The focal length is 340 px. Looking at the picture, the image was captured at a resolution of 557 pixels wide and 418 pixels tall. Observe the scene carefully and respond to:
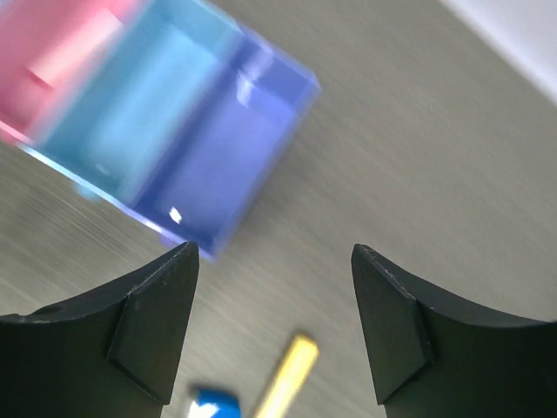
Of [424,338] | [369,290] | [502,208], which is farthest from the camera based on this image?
[502,208]

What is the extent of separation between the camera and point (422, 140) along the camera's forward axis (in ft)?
1.197

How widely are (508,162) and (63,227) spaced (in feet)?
1.523

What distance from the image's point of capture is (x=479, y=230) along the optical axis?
36.8 centimetres

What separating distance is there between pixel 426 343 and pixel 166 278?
77mm

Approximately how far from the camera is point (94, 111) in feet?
0.903

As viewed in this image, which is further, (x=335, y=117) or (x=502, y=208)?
(x=502, y=208)

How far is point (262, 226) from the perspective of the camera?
33.1 centimetres

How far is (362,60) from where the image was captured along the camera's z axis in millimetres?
361

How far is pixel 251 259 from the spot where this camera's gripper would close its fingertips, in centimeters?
18.2

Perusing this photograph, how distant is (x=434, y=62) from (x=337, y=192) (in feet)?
0.612

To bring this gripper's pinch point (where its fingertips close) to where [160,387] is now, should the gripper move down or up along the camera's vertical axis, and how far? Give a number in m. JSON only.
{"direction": "down", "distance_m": 0.038}

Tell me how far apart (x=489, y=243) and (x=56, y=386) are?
41.0 centimetres

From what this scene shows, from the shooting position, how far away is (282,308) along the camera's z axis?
0.329 meters

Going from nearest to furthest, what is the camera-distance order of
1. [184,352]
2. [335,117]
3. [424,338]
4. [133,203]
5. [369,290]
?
1. [424,338]
2. [369,290]
3. [133,203]
4. [184,352]
5. [335,117]

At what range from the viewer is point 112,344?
0.247 feet

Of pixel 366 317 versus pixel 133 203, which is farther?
pixel 133 203

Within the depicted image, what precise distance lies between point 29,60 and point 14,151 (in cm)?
8.0

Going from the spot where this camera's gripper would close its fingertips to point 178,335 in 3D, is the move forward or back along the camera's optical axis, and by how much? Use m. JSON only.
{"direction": "back", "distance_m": 0.027}

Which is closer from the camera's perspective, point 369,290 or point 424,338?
point 424,338

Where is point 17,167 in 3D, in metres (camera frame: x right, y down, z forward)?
(-0.234, -0.037, 0.301)

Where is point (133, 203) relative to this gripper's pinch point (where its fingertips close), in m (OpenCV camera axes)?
(-0.104, -0.022, 0.099)

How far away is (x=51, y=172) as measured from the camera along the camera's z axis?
30.5 centimetres

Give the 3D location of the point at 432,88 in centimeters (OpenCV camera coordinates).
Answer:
(16.8, -13.2, 37.2)

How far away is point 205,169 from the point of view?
32.4 cm

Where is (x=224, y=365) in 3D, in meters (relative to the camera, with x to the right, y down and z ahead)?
(-0.051, 0.146, 0.317)

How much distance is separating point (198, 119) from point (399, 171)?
0.687 ft
